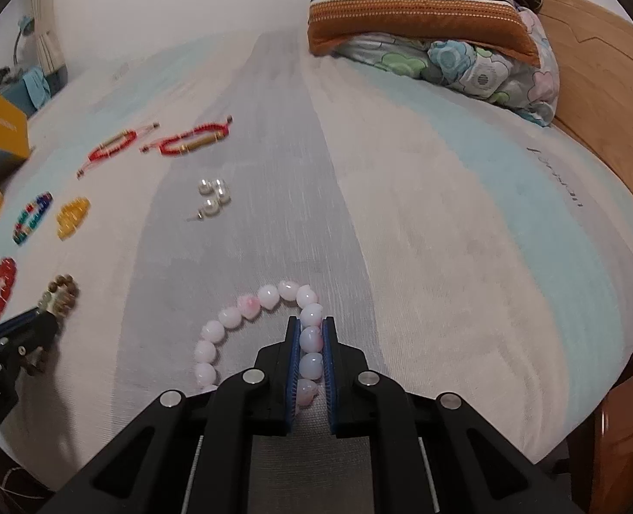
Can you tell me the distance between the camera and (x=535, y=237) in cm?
18.5

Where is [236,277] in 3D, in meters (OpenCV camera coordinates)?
(-0.046, 0.012, 0.147)

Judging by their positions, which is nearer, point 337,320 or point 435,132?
point 337,320

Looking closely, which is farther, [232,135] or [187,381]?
[232,135]

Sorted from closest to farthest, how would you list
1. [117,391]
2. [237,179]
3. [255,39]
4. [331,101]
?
[117,391] < [237,179] < [331,101] < [255,39]

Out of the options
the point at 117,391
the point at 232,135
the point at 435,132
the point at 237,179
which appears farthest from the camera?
the point at 435,132

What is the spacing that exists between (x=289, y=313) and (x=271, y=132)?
0.20m

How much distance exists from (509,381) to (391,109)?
0.36m

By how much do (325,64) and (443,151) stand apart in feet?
1.64

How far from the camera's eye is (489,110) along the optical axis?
1.454ft

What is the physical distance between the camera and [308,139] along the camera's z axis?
246 mm

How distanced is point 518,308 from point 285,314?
15.5cm

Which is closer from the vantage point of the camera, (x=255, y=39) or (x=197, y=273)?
(x=197, y=273)

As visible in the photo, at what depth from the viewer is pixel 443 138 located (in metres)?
0.28

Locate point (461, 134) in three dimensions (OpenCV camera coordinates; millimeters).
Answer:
(203, -171, 303)

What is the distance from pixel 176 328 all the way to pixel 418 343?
12.9cm

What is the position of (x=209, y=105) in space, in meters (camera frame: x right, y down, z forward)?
(-0.153, -0.218, 0.316)

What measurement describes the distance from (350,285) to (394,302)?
26 mm

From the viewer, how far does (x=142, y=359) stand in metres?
0.11

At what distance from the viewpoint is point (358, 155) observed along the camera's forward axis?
0.23m

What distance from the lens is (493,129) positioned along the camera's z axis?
0.35m

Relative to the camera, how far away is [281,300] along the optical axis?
0.14m

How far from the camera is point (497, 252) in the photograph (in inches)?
6.74
